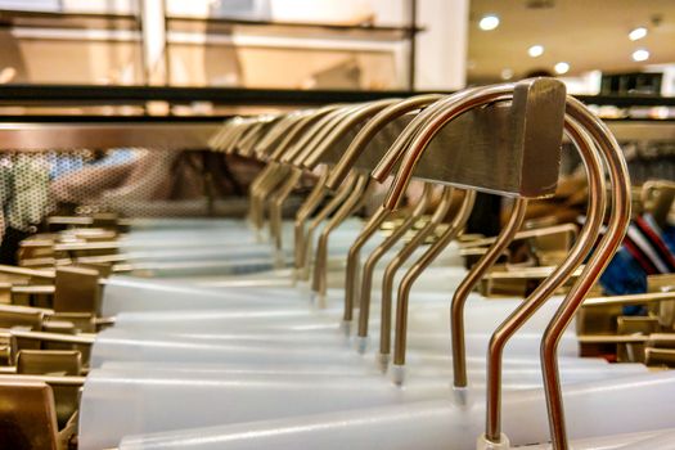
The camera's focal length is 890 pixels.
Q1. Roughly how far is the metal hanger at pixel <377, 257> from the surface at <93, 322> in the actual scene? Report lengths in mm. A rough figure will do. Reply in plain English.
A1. Straight line: 141mm.

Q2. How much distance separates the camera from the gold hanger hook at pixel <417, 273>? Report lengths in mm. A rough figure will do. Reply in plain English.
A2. I'd say 341mm.

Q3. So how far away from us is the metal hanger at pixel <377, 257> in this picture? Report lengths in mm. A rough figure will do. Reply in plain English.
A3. Estimated at 372mm.

